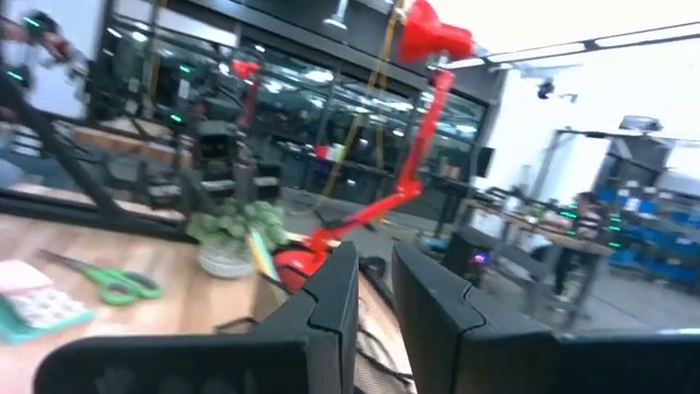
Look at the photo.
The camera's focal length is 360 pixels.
(1) Can you tell how far the surface at (x=609, y=41) is from the camera? Report lengths in cm. A rough figure will do.
Solution: Around 268 centimetres.
(2) Can you tell how far the surface at (x=147, y=128) is from the camera? Report lengths in cm. A rough figure will do.
Solution: Around 180 centimetres.
(3) Can you tell how far the surface at (x=603, y=24) is from the camera? Report lengths in cm. A rough figure will do.
Solution: Around 282 centimetres.
(4) Can you tell how far the surface at (x=462, y=92) is from the camera? Report lengths in cm. A rough figure will do.
Solution: Around 546 centimetres.
(5) Can you tell how far the surface at (x=327, y=154) is from the camera? Report lengths in cm. A rough figure will do.
Solution: Around 440 centimetres.
